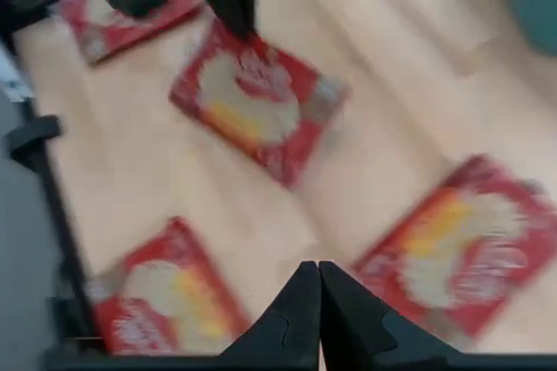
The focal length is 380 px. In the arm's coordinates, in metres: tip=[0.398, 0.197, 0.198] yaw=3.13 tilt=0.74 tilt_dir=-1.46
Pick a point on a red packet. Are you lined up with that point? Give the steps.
Red packet: at (261, 97)
Where the gripper would land, going straight down: (329, 329)
Gap right in the picture ≈ -0.053 m
Gap up in the picture ≈ 0.198 m
Picture right, in the arm's axes = (cos(yaw), sin(yaw)) = (cos(3.13), sin(3.13)) = (-1.000, 0.012)
Picture up, in the arm's axes = (-sin(yaw), cos(yaw)) = (-0.012, -1.000)
Move = gap right * picture right + gap up * picture up = -0.053 * (-1.000, 0.012) + 0.198 * (-0.012, -1.000) = (0.051, -0.199) m
Target = tip + move = (0.398, 0.197) + (0.051, -0.199) = (0.449, -0.002) m
Distance to move = sqrt(0.051^2 + (-0.199)^2) = 0.205 m
Lined up (within 0.02 m)? 0.205 >= 0.02, so no
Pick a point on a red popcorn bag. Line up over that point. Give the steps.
Red popcorn bag: at (166, 306)
Where the gripper would land, going straight down: (329, 329)
Gap right in the picture ≈ -0.130 m
Gap up in the picture ≈ 0.017 m
Picture right, in the arm's axes = (cos(yaw), sin(yaw)) = (cos(3.13), sin(3.13)) = (-1.000, 0.012)
Picture up, in the arm's axes = (-sin(yaw), cos(yaw)) = (-0.012, -1.000)
Move = gap right * picture right + gap up * picture up = -0.130 * (-1.000, 0.012) + 0.017 * (-0.012, -1.000) = (0.130, -0.019) m
Target = tip + move = (0.398, 0.197) + (0.130, -0.019) = (0.528, 0.178) m
Distance to move = sqrt(0.130^2 + (-0.019)^2) = 0.131 m
Lined up to begin with (within 0.02 m)? 0.131 >= 0.02, so no
